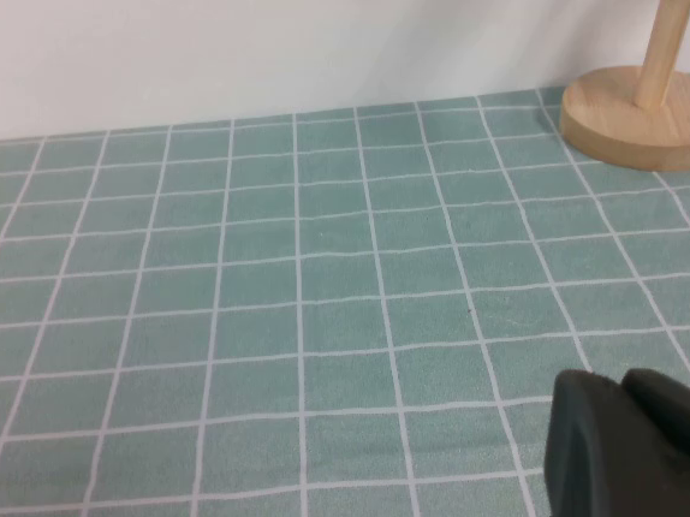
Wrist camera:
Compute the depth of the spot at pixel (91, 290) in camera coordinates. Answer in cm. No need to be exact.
46 cm
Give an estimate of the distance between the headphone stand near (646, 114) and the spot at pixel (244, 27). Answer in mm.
307 mm
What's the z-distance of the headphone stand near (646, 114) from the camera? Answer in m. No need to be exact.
0.54 m
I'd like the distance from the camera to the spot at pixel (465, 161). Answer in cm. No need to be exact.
54 cm
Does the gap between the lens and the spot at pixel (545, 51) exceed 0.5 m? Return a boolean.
true
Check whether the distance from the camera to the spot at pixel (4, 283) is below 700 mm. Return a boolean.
true
